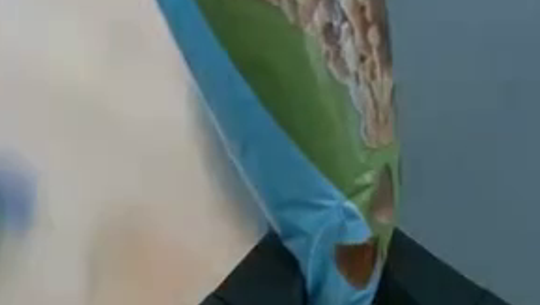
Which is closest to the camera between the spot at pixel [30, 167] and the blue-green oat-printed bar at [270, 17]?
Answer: The blue-green oat-printed bar at [270, 17]
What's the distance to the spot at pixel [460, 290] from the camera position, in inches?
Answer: 2.9 in
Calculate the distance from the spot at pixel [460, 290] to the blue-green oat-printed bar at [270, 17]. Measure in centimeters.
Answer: 4.0 cm
